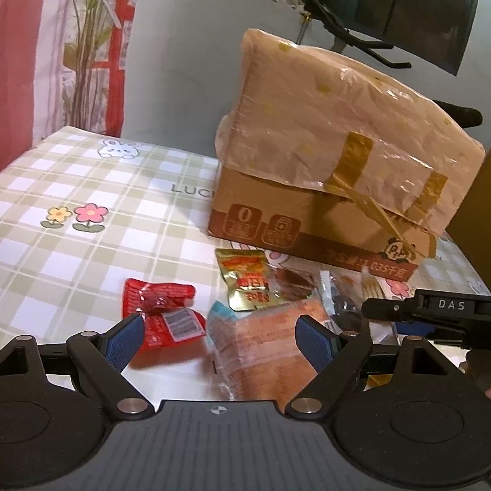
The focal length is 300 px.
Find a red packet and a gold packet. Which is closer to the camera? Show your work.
Red packet: at (170, 323), depth ≈ 22.6 cm
Gold packet: at (243, 269), depth ≈ 29.9 cm
Compare the depths: 22.6 < 29.9
Closer: red packet
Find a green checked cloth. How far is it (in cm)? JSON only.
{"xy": [39, 257], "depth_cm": 25.2}
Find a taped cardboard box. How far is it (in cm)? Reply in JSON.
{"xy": [342, 167], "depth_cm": 25.9}
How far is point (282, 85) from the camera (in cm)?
21.9
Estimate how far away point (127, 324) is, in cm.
11.5
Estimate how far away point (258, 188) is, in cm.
28.7
